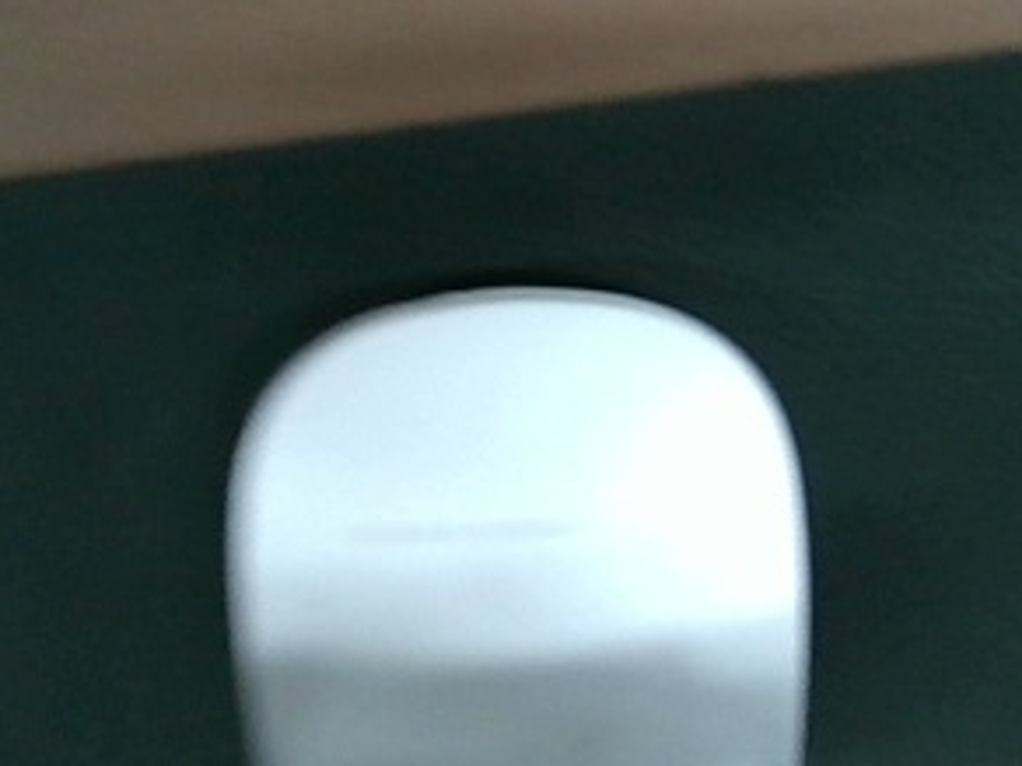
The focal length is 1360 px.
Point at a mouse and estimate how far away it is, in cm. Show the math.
Location: (516, 652)
Edges: (232, 664), (806, 664)
Apparent span = 806 - 232 = 574 px
Real span ≈ 6.4 cm
Depth = focal length * real span / apparent span = 1360 * 6.4 / 574 = 15.2 cm
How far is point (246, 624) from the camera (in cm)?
14.5
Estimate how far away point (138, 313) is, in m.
0.14
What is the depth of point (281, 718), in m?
0.15
